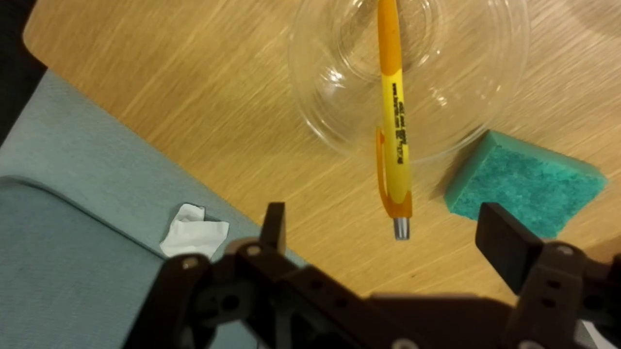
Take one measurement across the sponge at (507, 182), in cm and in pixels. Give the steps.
Actual size: about 8.4 cm
Endpoints: (462, 167), (580, 208)
Size in the image = sqrt((580 - 462)^2 + (208 - 167)^2) = 125 px
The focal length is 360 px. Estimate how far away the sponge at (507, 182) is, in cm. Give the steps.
Depth = focal length * actual size / size in the image = 360 * 8.4 / 125 = 24.2 cm
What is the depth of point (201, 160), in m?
0.276
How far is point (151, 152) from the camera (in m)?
0.608
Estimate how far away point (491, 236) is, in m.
0.146
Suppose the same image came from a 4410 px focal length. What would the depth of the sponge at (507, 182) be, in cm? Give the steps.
Depth = focal length * actual size / size in the image = 4410 * 8.4 / 125 = 296.4 cm
